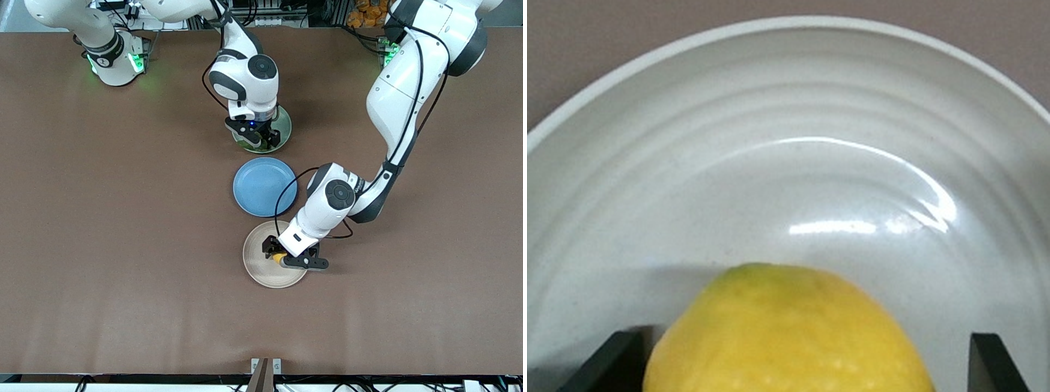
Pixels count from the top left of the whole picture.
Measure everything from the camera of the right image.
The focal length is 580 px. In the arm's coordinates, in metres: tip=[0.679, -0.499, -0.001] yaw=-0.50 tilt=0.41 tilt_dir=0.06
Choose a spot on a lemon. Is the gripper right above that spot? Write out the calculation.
Lemon: at (795, 385)
Spot straight below the gripper: (807, 363)
Offset right in the image ≈ -0.020 m
Offset up in the image ≈ 0.011 m, after correcting for the viewing angle (in raw pixels, the point is below the landing spot)
Image right, in the arm's axes = (cos(yaw), sin(yaw)) = (cos(-0.50), sin(-0.50)) = (0.878, -0.479)
Image up, in the arm's axes = (-sin(yaw), cos(yaw)) = (0.479, 0.878)
Move = offset right · image right + offset up · image up = -0.020 · (0.878, -0.479) + 0.011 · (0.479, 0.878) = (-0.012, 0.019) m
New position = tip + move = (0.679, -0.499) + (-0.012, 0.019) = (0.667, -0.480) m
Length of the move = √((-0.012)² + 0.019²) = 0.022 m
Lined up (within 0.02 m)? 0.022 ≥ 0.02, so no
